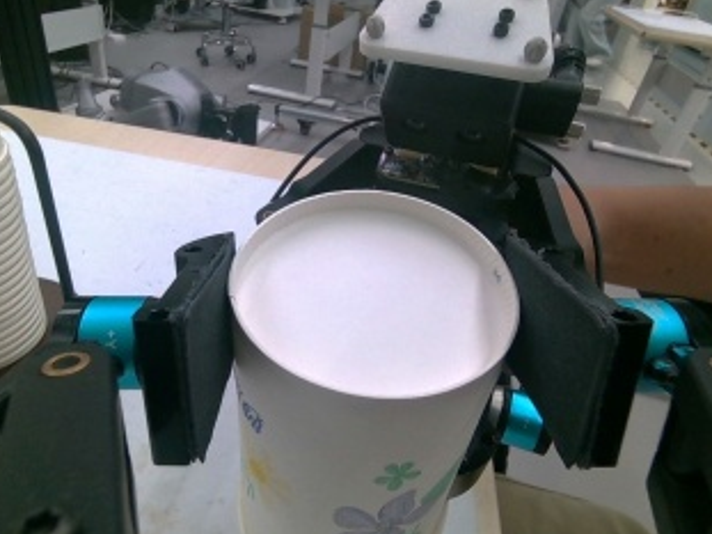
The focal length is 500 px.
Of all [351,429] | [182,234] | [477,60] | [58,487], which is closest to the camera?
[58,487]

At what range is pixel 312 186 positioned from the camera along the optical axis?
7.10 inches

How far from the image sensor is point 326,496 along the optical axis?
0.088 meters

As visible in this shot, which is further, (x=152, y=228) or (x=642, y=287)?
(x=152, y=228)

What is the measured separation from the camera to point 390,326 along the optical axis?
0.088 m

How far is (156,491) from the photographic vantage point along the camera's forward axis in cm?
22.5

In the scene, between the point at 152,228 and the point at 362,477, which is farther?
the point at 152,228

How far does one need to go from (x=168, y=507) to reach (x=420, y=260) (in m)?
0.191

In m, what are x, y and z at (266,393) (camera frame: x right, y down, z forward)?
(-0.015, 0.021, 0.082)

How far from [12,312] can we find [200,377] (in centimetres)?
22.0

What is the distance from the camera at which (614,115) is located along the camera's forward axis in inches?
133.30

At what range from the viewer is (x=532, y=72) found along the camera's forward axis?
0.131m

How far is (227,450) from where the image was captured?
249 mm

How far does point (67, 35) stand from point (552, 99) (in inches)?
101.10

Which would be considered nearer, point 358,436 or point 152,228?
point 358,436

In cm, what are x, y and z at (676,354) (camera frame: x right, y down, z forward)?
(4.9, 1.3, 7.9)

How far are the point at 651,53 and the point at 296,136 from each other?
2575mm

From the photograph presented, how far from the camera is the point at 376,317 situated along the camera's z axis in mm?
89

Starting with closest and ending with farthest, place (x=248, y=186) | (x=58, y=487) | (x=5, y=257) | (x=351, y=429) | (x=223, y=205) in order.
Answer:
(x=58, y=487)
(x=351, y=429)
(x=5, y=257)
(x=223, y=205)
(x=248, y=186)

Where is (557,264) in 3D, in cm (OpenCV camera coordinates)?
(3.6, 0.0, 9.3)

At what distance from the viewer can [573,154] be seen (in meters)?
2.723

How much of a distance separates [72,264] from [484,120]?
12.73 inches

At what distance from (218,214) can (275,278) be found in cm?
36.2
